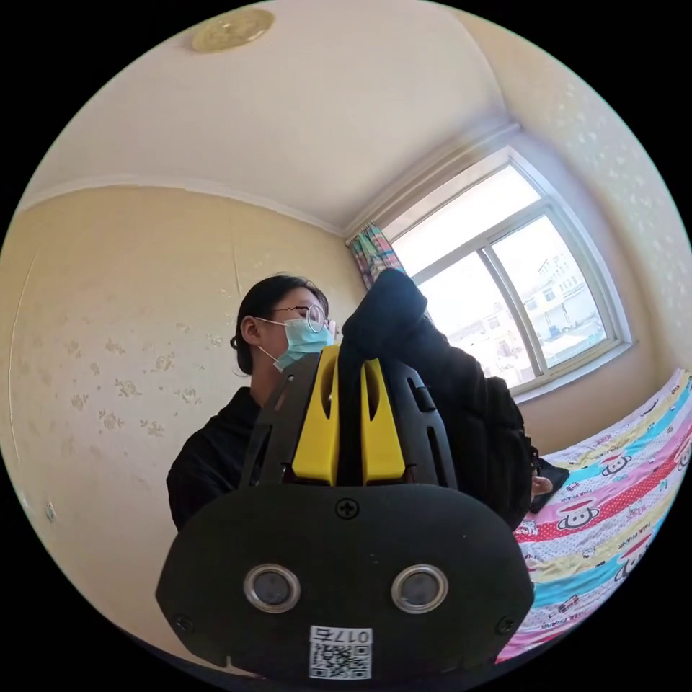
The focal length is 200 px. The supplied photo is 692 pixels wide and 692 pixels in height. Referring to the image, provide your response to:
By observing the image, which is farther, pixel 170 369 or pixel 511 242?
pixel 511 242

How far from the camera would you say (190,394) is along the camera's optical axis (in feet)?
2.264

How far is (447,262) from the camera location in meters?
1.649

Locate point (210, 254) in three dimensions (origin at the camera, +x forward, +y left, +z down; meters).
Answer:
(0.999, 0.832, -0.607)

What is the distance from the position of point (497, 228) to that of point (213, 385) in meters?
2.393

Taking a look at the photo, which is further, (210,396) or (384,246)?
(384,246)

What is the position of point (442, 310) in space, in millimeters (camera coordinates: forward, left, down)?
(1702, -893, -386)

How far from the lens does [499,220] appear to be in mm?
1283

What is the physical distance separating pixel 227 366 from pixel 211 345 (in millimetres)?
128

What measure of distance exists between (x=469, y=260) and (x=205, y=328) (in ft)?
6.760

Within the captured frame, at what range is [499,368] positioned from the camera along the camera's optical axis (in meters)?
1.360

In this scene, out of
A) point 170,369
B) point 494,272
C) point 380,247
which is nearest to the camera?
point 170,369

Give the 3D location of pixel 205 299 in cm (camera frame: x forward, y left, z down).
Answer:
(89.0, 73.6, -27.8)

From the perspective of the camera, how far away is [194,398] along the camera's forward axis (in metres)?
0.693

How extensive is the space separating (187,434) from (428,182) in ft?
8.693

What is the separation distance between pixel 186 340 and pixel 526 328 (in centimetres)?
222.2

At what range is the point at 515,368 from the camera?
4.177 ft

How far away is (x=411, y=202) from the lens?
167.7 centimetres

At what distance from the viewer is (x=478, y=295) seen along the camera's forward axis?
1.483m

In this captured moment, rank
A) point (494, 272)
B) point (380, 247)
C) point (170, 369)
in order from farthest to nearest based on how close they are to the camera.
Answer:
point (380, 247)
point (494, 272)
point (170, 369)

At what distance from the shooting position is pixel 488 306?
1429 mm

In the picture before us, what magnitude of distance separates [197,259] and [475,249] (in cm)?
215.8

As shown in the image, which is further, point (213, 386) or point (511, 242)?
point (511, 242)
